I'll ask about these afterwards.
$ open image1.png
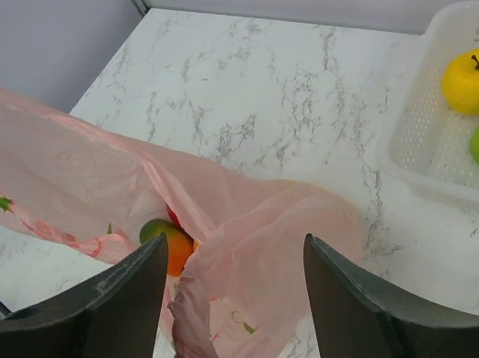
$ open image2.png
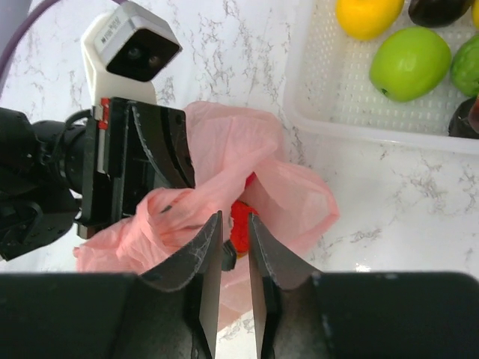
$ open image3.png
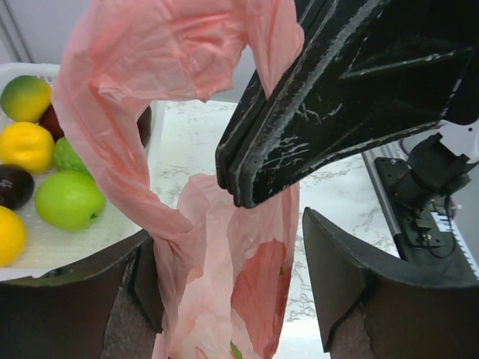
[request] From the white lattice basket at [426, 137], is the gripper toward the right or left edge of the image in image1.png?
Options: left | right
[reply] left
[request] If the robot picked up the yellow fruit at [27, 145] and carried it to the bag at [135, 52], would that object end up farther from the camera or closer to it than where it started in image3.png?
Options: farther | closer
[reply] closer
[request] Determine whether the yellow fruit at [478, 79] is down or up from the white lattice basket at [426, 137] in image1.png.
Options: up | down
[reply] up
